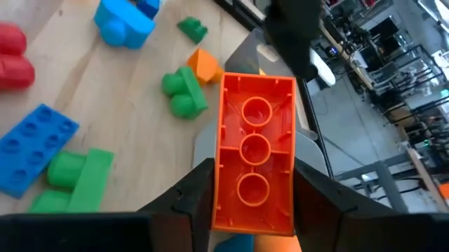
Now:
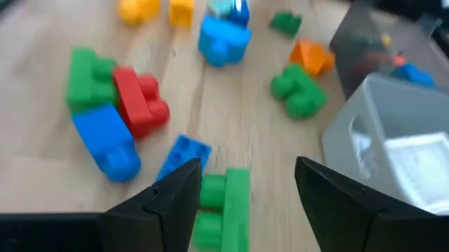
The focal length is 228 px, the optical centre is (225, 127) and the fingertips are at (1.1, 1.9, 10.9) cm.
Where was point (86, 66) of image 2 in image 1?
out of view
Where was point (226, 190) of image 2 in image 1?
[82, 170]
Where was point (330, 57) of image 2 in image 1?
[220, 73]
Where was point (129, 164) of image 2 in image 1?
out of view
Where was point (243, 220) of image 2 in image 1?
[93, 200]
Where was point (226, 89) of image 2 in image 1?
[115, 71]
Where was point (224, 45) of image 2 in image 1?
[124, 27]
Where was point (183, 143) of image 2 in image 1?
[43, 114]
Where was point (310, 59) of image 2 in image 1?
[202, 69]
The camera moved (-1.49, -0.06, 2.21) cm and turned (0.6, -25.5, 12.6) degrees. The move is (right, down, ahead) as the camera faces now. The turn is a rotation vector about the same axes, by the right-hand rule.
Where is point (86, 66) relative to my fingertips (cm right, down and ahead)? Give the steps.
Same point in image 1: out of view, so can't triangulate
Estimated depth ≈ 20.3 cm
Right of the camera = (x − centre x) × depth ÷ focal length = (86 − 225) × 20.3 ÷ 228 = -12.4 cm
Down from the camera = (y − centre y) × depth ÷ focal length = (66 − 127) × 20.3 ÷ 228 = -5.4 cm
From the fingertips = (right, down, depth) − fingertips = (-12.4, -5.4, 20.3) − (1.1, 1.9, 10.9) = (-13.5, -7.3, 9.4) cm
Is that point where the fingertips would close? no
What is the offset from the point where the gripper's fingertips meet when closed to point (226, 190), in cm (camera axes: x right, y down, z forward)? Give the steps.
Same point in image 1: (82, 170)
Lens distortion: small
Corrected for the turn = (82, 170) rotated by (-0.6, 25.5, -12.6) degrees = (208, 182)
Parallax in x = 208 − 226 = -18 px
Pixels from centre = 208 − 225 = -17 px
Depth = (focal length × move right − pixels from centre × move ahead) ÷ parallax = (228 × (-1.49) − (-17) × 2.21) ÷ (-18) = (-339.72 − (-37.57)) ÷ (-18) = -302.15 ÷ (-18) = 16.8 cm
Right of the camera = (x − centre x) × depth ÷ focal length = (226 − 225) × 16.8 ÷ 228 = 0.1 cm
Down from the camera = (y − centre y) × depth ÷ focal length = (190 − 127) × 16.8 ÷ 228 = 4.6 cm
From the fingertips = (right, down, depth) − fingertips = (0.1, 4.6, 16.8) − (1.1, 1.9, 10.9) = (-1.0, 2.7, 5.9) cm
Is that point where the fingertips would close? no
